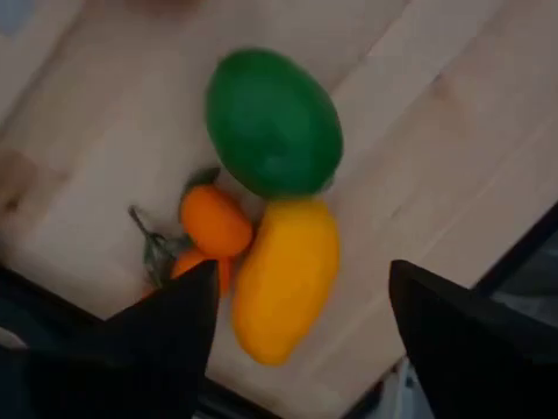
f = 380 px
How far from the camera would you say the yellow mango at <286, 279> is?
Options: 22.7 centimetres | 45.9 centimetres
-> 22.7 centimetres
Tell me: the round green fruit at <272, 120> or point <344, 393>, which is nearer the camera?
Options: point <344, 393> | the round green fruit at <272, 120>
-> the round green fruit at <272, 120>
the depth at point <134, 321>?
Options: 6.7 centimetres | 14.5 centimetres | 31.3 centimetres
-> 6.7 centimetres
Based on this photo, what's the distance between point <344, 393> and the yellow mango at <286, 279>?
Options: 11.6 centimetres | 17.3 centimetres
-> 17.3 centimetres
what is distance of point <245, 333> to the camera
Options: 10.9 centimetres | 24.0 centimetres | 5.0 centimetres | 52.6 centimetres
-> 24.0 centimetres
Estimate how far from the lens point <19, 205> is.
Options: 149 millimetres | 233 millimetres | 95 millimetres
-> 233 millimetres
